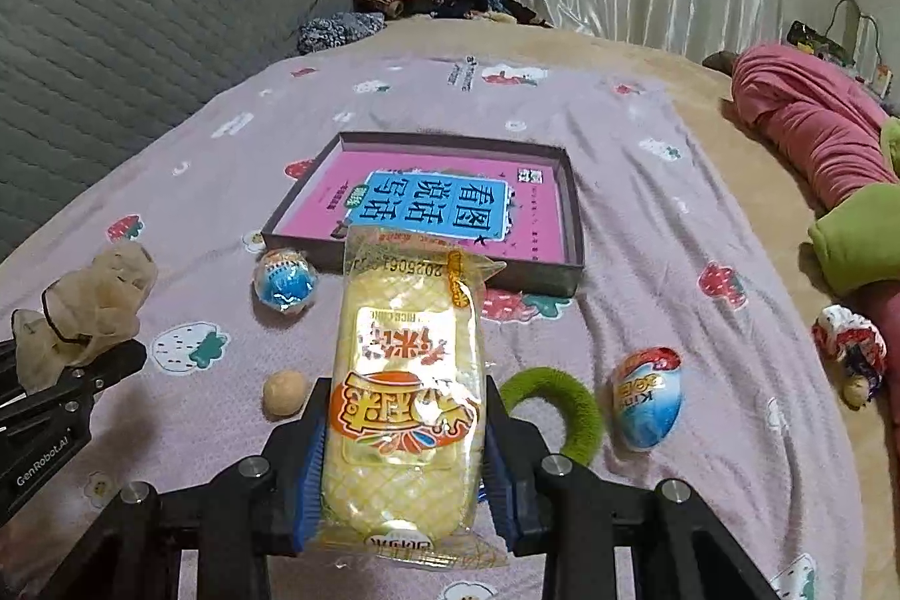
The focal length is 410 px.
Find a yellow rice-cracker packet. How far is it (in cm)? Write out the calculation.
Pixel: (408, 384)
Endpoints: (330, 397), (484, 397)
Size in pixels = 484 - 330 = 154 px
Actual size ~ 3.9 cm
Distance from the camera = focal length * actual size / size in pixels = 410 * 3.9 / 154 = 10.4 cm
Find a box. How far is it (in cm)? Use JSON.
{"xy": [544, 278], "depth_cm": 33.9}
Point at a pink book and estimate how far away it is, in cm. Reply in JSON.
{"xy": [404, 178], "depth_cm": 49.0}
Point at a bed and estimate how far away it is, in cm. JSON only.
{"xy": [643, 191], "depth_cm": 44.6}
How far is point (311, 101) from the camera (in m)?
0.693
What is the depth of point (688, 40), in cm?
184.7
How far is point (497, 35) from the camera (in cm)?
116.9
